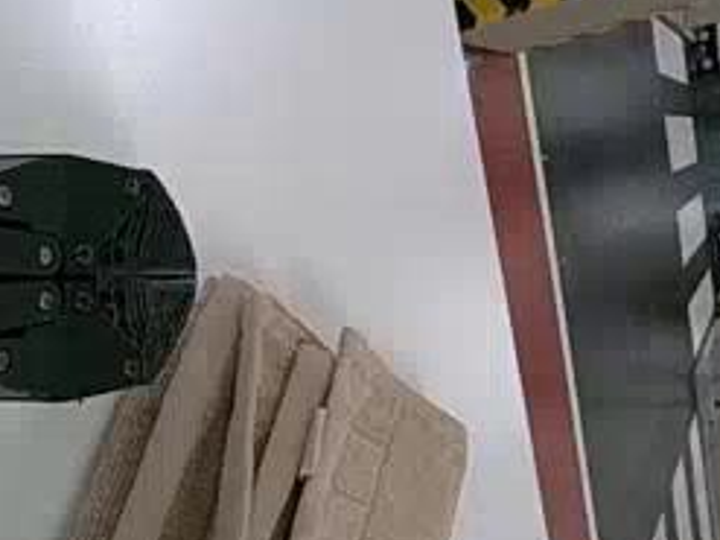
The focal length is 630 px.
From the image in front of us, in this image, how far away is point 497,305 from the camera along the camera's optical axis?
0.525m

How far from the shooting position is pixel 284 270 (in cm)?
33.6

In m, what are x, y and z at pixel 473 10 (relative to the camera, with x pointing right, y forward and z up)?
(0.380, 2.080, 0.862)

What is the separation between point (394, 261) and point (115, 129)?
0.653ft

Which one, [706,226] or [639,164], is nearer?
[639,164]

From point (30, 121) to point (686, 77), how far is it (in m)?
8.684

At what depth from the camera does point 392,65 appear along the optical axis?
42.6 centimetres

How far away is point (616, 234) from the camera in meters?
4.136

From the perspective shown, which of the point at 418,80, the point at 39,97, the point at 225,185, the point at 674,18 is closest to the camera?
the point at 39,97

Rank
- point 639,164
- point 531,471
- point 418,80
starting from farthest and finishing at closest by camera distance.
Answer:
point 639,164, point 531,471, point 418,80

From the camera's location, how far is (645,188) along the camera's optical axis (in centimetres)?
501.9

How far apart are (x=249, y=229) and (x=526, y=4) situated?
195.8cm

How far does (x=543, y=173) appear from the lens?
9.965 feet

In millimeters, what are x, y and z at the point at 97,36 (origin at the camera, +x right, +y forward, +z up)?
(-104, 260, 93)

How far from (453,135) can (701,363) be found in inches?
264.25

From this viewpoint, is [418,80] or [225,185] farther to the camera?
[418,80]

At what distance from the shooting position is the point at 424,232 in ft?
1.457

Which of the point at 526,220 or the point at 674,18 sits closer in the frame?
the point at 526,220

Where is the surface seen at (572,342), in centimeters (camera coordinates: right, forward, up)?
(109.9, 317.9, -37.7)

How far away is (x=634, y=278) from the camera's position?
4386 millimetres

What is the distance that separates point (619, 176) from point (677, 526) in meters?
2.864

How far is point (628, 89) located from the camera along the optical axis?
15.756 feet

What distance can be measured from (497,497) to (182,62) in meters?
0.396
